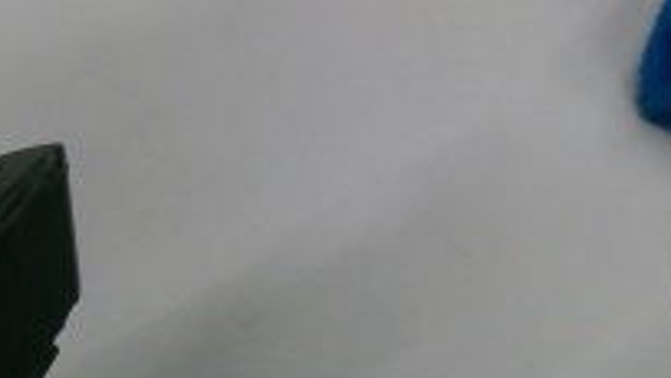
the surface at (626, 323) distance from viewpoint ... 5.7 in
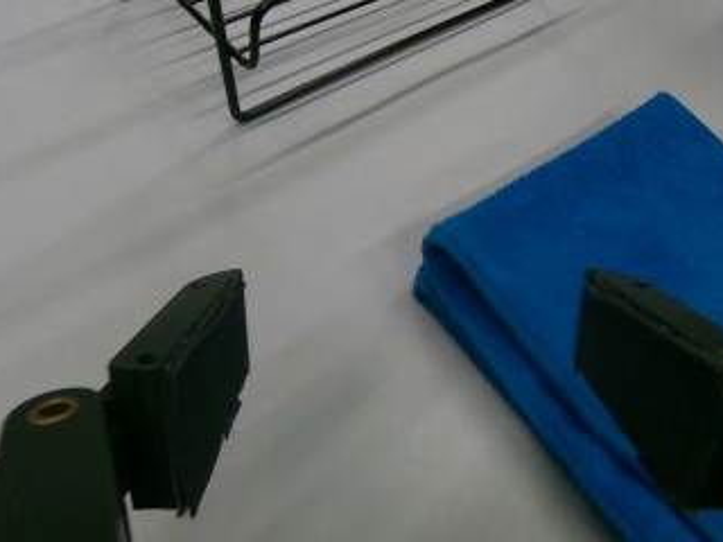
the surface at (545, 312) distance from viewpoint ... 6.3 in
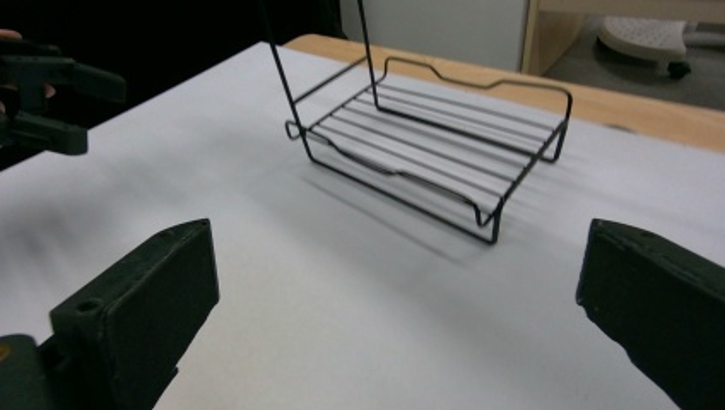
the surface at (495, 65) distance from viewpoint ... 57.1 in
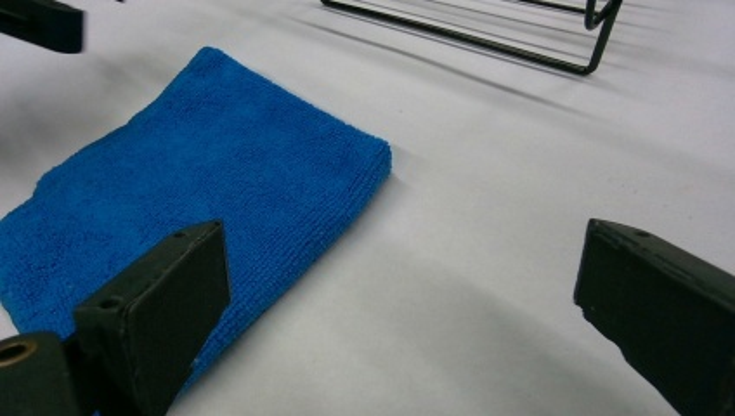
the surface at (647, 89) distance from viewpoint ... 7.0 in
